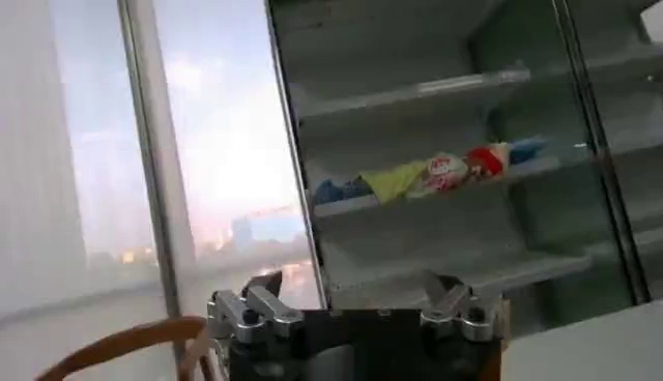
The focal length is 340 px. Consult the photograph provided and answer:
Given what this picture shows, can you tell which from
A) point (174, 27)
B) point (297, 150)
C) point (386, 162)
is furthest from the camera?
point (174, 27)

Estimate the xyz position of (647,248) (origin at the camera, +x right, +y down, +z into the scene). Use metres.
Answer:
(1.090, 0.187, 1.174)

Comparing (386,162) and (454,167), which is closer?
(454,167)

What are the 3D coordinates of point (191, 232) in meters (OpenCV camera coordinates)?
(-0.674, 0.179, 1.625)

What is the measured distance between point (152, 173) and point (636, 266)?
75.84 inches

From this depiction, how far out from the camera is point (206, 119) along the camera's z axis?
66.38 inches

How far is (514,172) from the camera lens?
3.828ft

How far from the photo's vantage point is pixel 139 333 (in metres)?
1.38

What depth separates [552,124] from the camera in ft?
4.01

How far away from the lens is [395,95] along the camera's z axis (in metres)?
1.18

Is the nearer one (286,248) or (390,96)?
(390,96)

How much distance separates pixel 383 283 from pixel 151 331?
972 mm

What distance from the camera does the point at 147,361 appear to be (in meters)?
1.55

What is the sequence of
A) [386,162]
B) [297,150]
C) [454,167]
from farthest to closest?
[386,162]
[454,167]
[297,150]

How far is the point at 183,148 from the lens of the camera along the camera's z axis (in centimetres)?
166.3

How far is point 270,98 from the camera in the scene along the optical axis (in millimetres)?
1715

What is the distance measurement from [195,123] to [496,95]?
1374 mm

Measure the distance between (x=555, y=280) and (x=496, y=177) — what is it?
58.9 centimetres

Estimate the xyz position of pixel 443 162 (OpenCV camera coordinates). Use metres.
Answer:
(0.370, -0.109, 1.137)

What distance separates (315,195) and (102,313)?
121.5 centimetres

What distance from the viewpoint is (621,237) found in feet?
3.49

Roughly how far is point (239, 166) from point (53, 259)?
95.3cm

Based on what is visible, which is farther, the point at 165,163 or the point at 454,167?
the point at 165,163
